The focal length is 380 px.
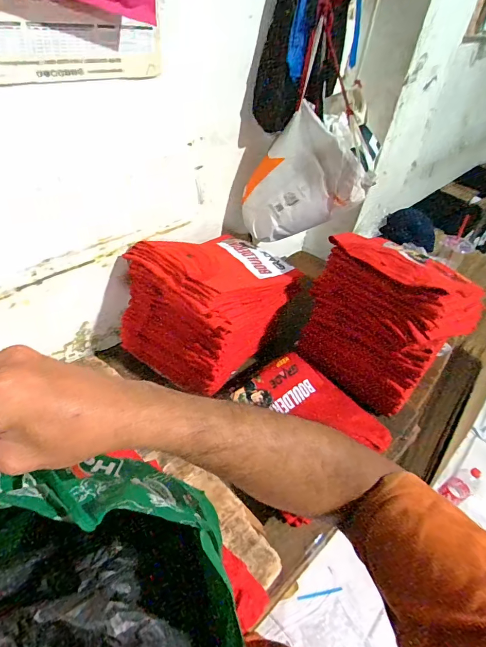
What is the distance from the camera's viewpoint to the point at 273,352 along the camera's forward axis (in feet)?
3.004

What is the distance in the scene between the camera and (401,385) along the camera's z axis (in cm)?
78.7

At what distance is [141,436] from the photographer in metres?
0.252

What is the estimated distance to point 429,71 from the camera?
3.479ft

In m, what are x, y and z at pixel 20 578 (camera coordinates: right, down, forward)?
(-0.171, 0.197, 0.294)

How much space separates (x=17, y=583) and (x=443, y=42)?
138.3cm

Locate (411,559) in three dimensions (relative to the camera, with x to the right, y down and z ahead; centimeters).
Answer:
(11.8, 16.5, 26.7)

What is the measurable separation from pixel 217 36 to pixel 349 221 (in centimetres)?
69.2

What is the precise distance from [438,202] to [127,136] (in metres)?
1.163

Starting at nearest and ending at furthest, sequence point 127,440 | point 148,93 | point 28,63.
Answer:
point 127,440 → point 28,63 → point 148,93

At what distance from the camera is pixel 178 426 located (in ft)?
0.873

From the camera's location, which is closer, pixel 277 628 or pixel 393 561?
pixel 393 561

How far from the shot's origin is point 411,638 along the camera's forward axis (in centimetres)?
26.2

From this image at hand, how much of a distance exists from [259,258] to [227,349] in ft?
0.805

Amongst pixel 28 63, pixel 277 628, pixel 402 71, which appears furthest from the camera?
pixel 277 628

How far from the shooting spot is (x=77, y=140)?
0.649 m

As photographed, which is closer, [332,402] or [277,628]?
[332,402]

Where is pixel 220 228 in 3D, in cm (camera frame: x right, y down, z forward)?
(-5.9, -25.3, 101.0)

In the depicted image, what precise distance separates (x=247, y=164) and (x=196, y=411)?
794 millimetres

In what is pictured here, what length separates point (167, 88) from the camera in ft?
2.294

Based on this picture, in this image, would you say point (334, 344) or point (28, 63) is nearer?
point (28, 63)

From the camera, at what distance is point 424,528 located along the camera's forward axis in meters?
0.279

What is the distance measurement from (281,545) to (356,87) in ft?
3.393
